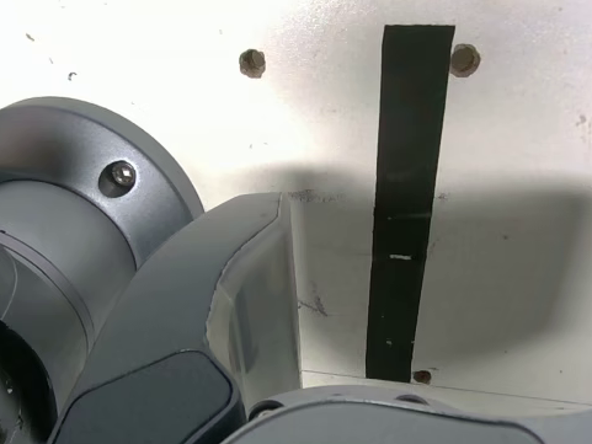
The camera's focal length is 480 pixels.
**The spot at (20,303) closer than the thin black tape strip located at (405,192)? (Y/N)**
Y

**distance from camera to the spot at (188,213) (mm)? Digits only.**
177

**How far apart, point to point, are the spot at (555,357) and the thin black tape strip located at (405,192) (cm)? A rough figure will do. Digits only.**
10

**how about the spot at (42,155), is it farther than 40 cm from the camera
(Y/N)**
N

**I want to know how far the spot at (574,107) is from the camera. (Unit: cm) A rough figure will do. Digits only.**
15

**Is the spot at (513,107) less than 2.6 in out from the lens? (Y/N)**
N

